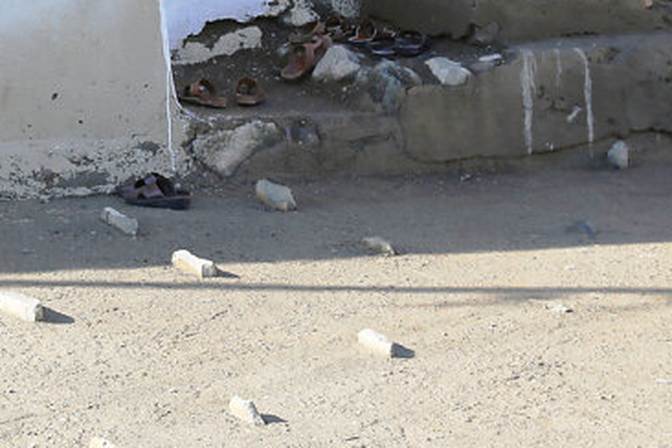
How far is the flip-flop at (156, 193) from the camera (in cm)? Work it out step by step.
Endpoints: (113, 192), (190, 196)
Real span ≈ 26.5 cm
Span in the image = √((190 − 113)² + (196 − 192)²) = 77 px
Focal length ≈ 1890 px
Distance = focal length × real span ÷ span in the image = 1890 × 26.5 ÷ 77 = 650.5 cm
